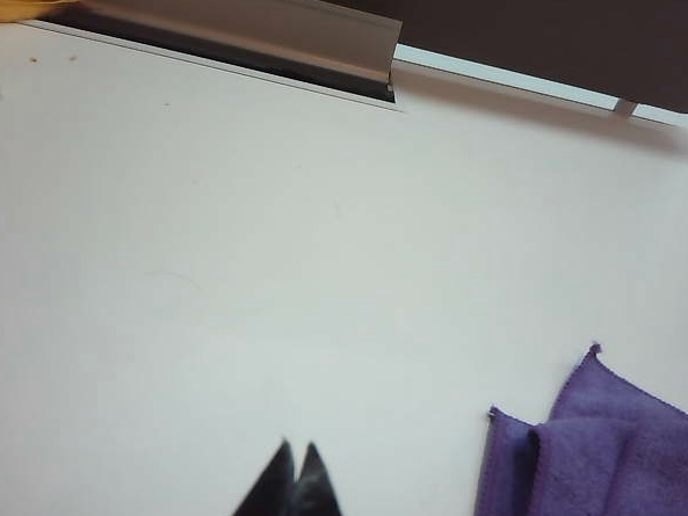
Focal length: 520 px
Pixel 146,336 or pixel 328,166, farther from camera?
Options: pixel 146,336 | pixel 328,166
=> pixel 328,166
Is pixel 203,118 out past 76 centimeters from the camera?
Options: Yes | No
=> No
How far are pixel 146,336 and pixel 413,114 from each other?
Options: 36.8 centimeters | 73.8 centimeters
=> 36.8 centimeters
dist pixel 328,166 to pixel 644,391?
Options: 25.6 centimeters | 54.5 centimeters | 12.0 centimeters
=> 25.6 centimeters
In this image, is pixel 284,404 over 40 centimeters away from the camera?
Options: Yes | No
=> No
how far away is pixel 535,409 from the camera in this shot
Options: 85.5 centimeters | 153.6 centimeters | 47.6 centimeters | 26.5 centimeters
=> 26.5 centimeters
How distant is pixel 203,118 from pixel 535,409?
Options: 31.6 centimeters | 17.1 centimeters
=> 31.6 centimeters
